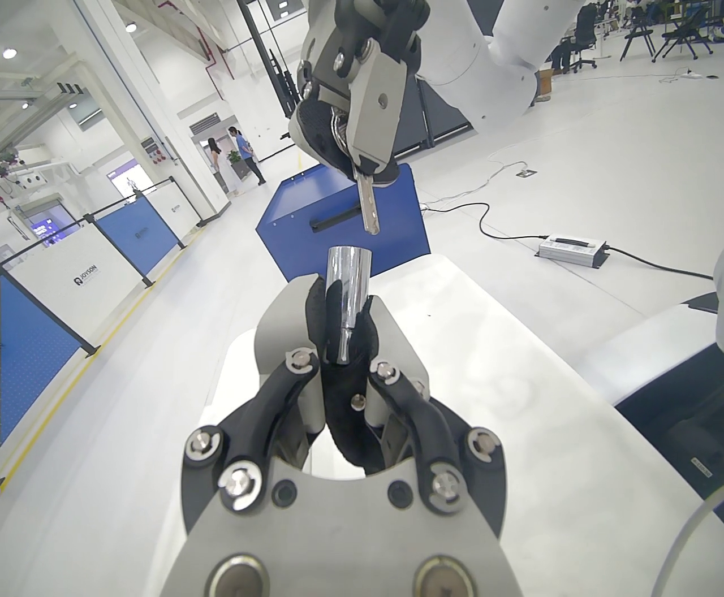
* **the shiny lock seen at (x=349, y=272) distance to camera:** 4.9 in
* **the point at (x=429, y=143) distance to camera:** 147.4 in
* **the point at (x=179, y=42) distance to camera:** 189.3 in
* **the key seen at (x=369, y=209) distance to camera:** 4.9 in
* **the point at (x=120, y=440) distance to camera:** 58.9 in
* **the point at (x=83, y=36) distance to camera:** 135.0 in
